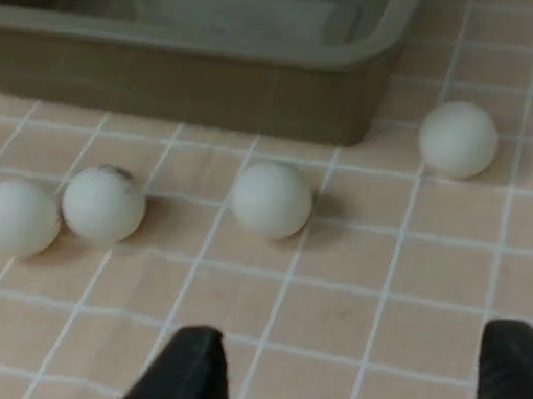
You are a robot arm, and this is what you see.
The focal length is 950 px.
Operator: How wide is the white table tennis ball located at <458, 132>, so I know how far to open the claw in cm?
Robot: About 3.9 cm
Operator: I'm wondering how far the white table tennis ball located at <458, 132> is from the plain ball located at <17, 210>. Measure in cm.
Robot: About 22.1 cm
